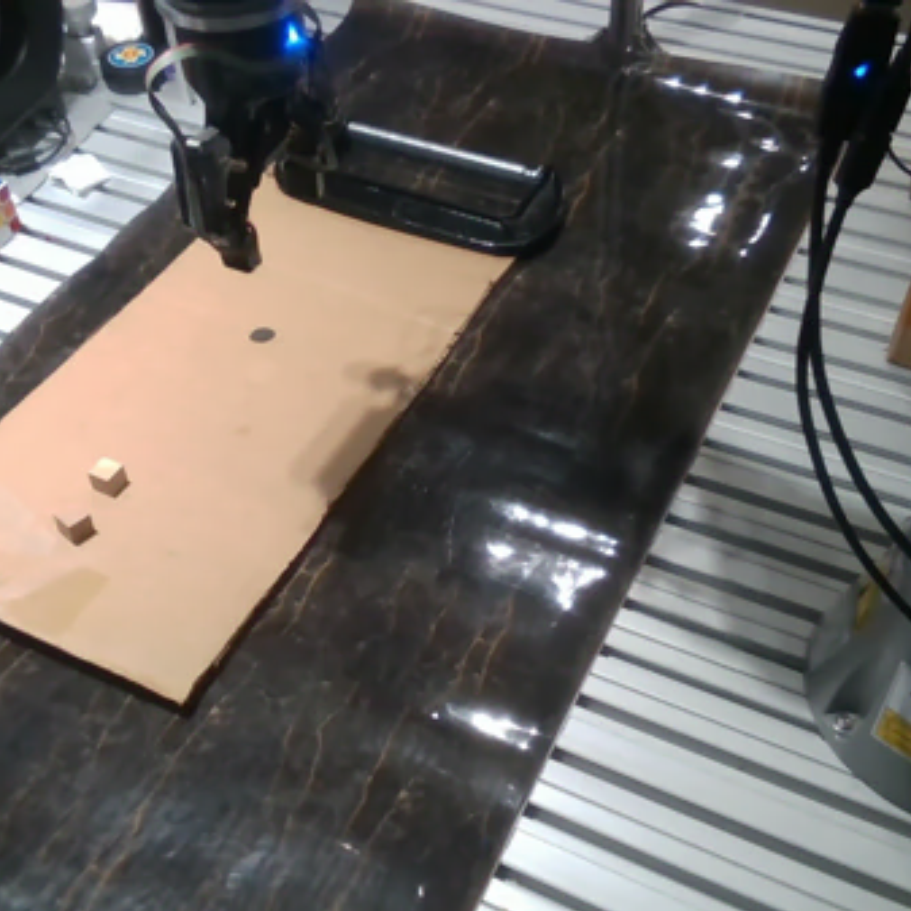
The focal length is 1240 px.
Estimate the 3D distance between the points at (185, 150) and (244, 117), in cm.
4.5
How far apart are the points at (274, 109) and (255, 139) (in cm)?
2.9
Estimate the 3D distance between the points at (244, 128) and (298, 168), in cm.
10.2
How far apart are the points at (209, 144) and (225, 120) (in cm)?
1.8
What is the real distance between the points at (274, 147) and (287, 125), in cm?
1.8
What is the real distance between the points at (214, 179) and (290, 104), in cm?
7.8
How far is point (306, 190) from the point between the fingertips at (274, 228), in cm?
4.3
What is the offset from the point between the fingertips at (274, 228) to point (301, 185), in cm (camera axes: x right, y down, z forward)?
1.6, -3.4, 2.1
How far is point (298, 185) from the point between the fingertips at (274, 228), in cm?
4.4
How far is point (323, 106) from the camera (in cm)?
82.7
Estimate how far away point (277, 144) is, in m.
0.791
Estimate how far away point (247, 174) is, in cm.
76.4
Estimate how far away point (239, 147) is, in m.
0.754
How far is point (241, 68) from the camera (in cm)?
71.3
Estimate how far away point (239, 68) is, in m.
0.713
